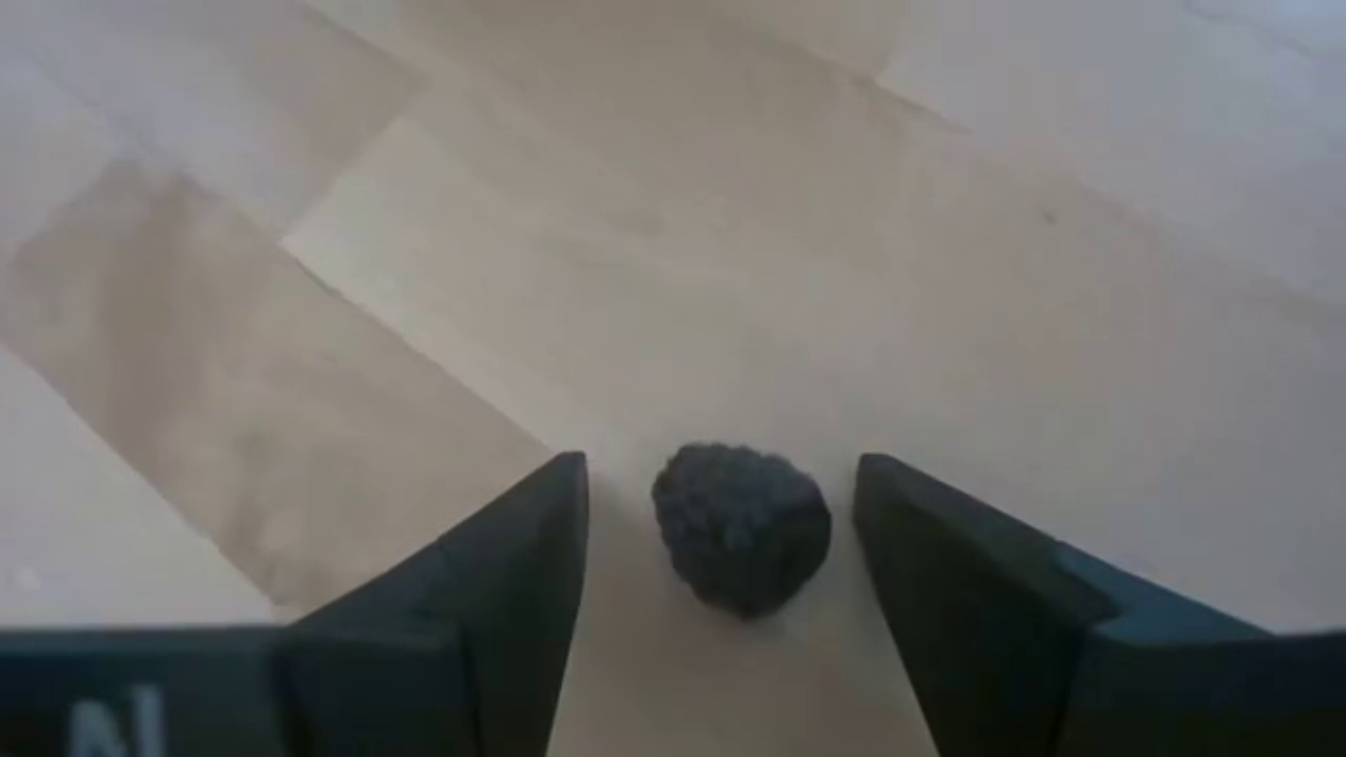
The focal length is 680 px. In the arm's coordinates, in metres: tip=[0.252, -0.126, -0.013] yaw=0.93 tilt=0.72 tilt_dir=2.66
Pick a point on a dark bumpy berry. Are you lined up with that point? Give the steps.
Dark bumpy berry: pixel (741, 524)
Going straight down, the gripper lands at: (740, 496)
Error right in the picture ~ 0.000 m
Error up in the picture ~ -0.005 m
Picture right, in the arm's axes = (cos(yaw), sin(yaw)) = (cos(0.93), sin(0.93)) = (0.598, 0.802)
Picture up, in the arm's axes = (-sin(yaw), cos(yaw)) = (-0.802, 0.598)
Move = error right * picture right + error up * picture up = 0.000 * (0.598, 0.802) + (-0.005) * (-0.802, 0.598) = (0.004, -0.003) m
Goal = tip + move = (0.252, -0.126) + (0.004, -0.003) = (0.256, -0.129) m
Distance to move = sqrt(0.004**2 + (-0.003)**2) = 0.005 m
Lined up (within 0.02 m)? 0.005 < 0.02, so yes
